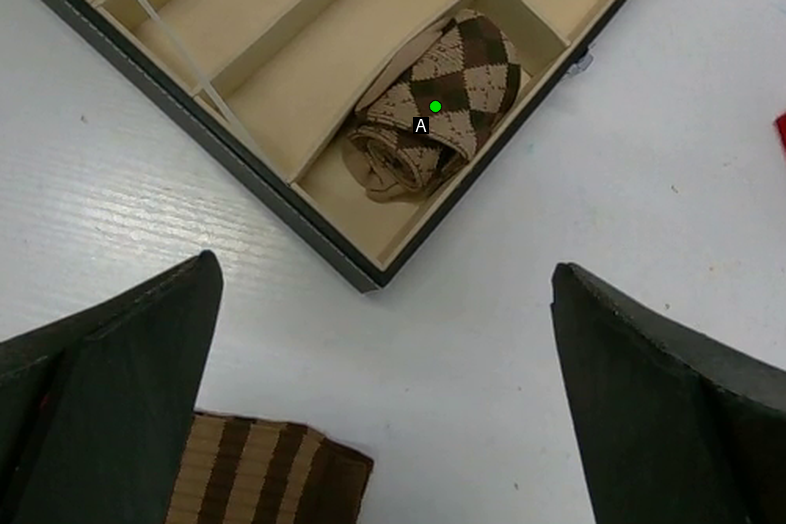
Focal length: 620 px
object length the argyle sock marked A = 10.8 cm
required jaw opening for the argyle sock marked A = 5.6 cm
